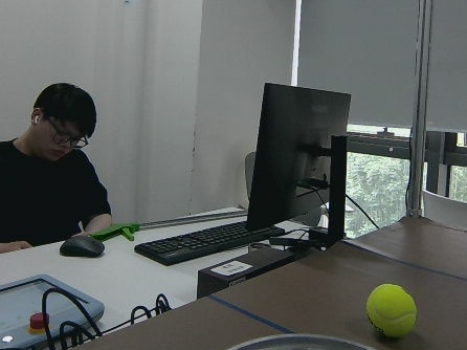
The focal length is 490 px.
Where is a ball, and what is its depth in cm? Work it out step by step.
Location: (392, 307)
Edge pixels: (367, 310), (416, 310)
Size in pixels = 416 - 367 = 49 px
Actual size ≈ 6.6 cm
Depth = focal length * actual size / size in pixels = 490 * 6.6 / 49 = 66.0 cm
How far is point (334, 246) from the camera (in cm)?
105.0
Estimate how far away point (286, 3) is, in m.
3.063
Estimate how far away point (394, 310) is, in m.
0.650
